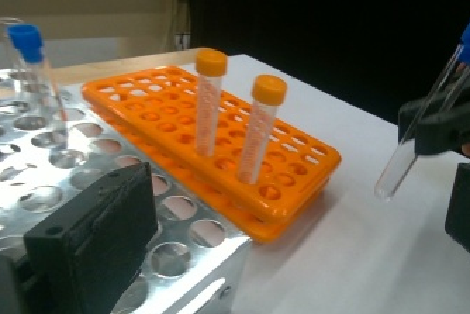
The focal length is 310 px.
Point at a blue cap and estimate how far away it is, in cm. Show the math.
Position in the image: (26, 35)
Edge pixels: (15, 48), (40, 36)
Apparent size = sqrt((40 - 15)**2 + (48 - 36)**2) = 28 px
Actual size ~ 1.7 cm
Depth = focal length * actual size / apparent size = 310 * 1.7 / 28 = 18.8 cm
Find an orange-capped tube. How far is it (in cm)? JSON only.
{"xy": [269, 89], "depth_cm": 18.4}
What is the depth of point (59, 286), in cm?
5.7
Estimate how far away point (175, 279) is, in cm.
13.4
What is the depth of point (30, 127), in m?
0.192
